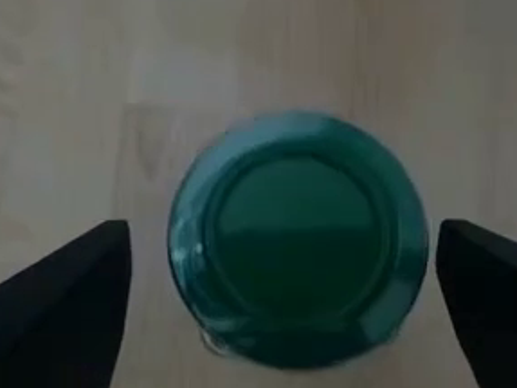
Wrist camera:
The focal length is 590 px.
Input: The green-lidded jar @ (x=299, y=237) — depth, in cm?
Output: 9.9 centimeters.
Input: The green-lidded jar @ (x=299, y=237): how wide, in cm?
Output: Just about 4.5 centimeters.
